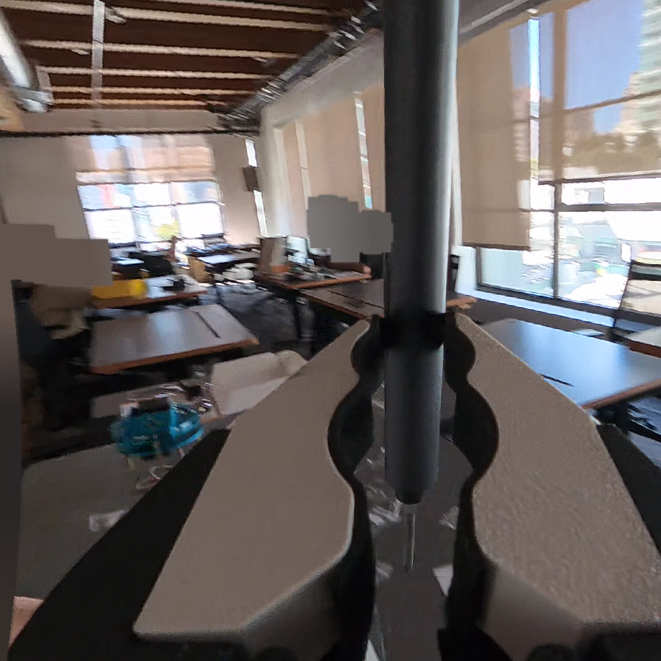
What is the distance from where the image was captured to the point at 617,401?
5.967 feet

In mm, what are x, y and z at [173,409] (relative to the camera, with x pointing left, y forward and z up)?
(210, 806, -118)

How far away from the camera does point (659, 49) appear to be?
3.48 m

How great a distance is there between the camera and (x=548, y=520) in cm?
7.1

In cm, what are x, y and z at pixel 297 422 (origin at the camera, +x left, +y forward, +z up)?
(0.5, 9.8, -1.7)

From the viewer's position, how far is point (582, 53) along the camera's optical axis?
4.08 meters

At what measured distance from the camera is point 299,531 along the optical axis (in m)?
0.07

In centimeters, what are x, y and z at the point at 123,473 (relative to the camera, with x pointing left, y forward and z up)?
(29.5, 85.6, -22.0)

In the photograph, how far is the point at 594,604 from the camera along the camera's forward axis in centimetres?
5.9

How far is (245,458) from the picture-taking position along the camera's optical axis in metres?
0.09

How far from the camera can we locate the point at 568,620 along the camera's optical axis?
0.06 m

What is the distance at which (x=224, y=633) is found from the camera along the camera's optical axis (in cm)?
6.4
